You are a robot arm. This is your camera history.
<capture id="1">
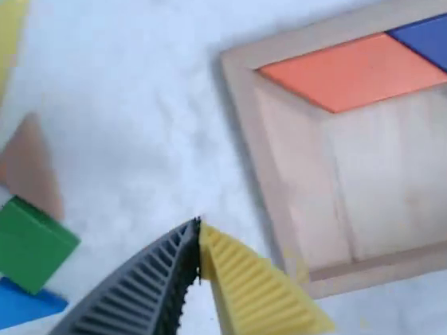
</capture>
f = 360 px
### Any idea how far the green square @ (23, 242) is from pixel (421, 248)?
about 188 mm

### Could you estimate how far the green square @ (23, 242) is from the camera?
about 164 mm

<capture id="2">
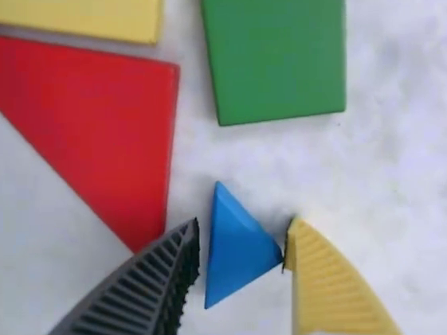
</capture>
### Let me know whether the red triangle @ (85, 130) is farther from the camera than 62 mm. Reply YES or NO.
YES

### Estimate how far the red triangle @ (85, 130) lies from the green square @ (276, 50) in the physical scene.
about 61 mm

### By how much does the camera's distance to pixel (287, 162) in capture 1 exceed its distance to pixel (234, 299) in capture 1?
about 72 mm

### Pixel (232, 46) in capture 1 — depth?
about 149 mm

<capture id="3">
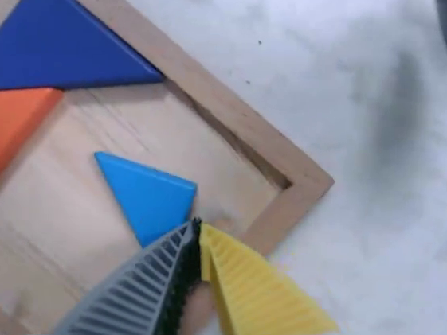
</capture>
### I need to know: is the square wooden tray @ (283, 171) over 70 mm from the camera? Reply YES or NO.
YES

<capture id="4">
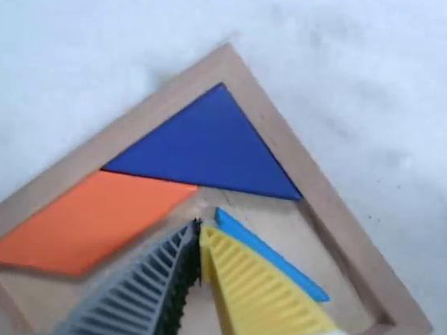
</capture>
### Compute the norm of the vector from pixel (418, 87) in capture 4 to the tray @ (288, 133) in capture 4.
about 54 mm

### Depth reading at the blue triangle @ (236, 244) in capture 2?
about 113 mm

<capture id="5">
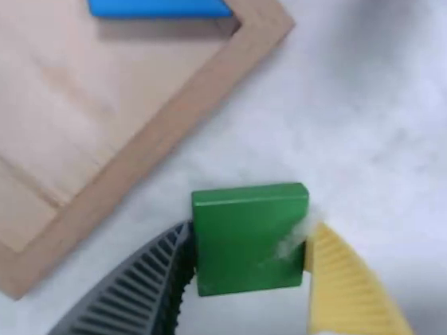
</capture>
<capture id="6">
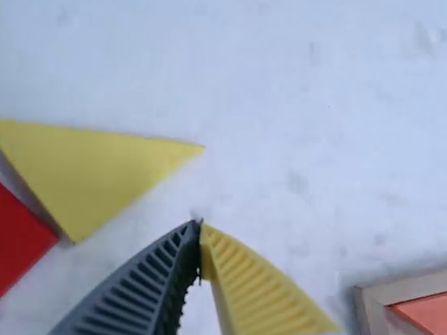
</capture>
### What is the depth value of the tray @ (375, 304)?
about 168 mm

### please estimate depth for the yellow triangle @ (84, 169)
about 155 mm

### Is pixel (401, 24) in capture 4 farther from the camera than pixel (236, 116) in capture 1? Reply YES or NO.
NO

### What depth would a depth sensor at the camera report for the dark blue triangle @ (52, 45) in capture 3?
about 116 mm

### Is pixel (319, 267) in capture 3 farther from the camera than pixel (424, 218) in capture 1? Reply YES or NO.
NO

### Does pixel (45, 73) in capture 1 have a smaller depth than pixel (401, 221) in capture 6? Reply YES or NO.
YES

